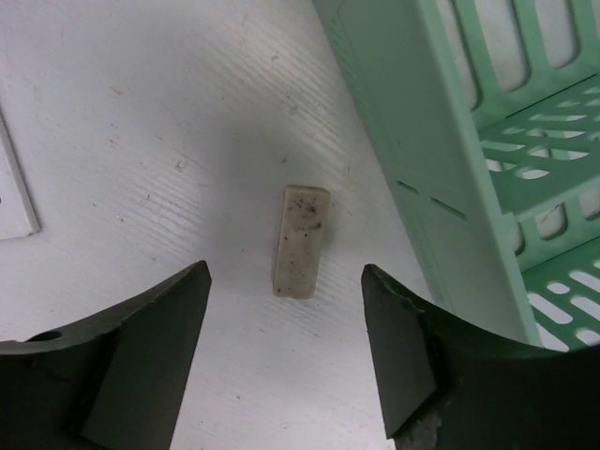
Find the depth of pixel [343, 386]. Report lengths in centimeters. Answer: Depth: 21.2 cm.
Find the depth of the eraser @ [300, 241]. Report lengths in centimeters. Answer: Depth: 17.2 cm.
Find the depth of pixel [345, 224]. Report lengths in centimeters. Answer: Depth: 18.2 cm.
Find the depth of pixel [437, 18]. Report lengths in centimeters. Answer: Depth: 7.6 cm.
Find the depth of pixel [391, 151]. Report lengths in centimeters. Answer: Depth: 14.5 cm.
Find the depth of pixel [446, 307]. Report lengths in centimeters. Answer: Depth: 18.0 cm.
